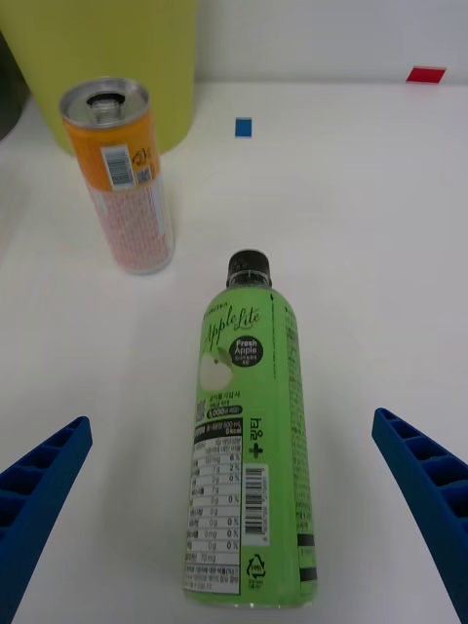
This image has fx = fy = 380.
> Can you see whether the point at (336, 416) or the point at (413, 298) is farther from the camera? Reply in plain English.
Ranking the point at (336, 416) and the point at (413, 298) by depth, the farther comes out as the point at (413, 298).
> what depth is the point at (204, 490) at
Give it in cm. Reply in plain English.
By my estimate, the point at (204, 490) is 18.2 cm from the camera.
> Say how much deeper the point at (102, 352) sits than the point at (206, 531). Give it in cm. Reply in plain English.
The point at (102, 352) is more remote from the camera than the point at (206, 531) by 10.8 cm.
